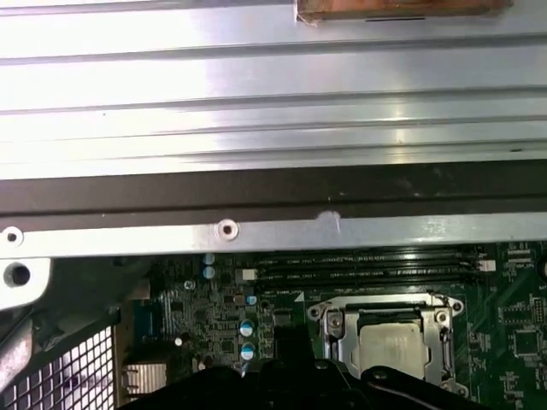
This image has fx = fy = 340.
(1) Distance of the surface at <394, 37> relative to the case wall near <274, 231>? (in mm)
Solution: around 237 millimeters
(2) How far apart, point to point, are the surface at <466, 97> and the surface at <293, 236>? (in mm)
Solution: around 247 millimeters
(3) Give me the depth of the case wall near <274, 231>. (in mm)
Solution: around 76 millimeters
(4) dist the surface at <517, 151> to the surface at <402, 70>? (in mm)
Solution: around 110 millimeters
(5) Which is more close to camera, the surface at <394, 37> or the surface at <448, 202>?
Solution: the surface at <448, 202>
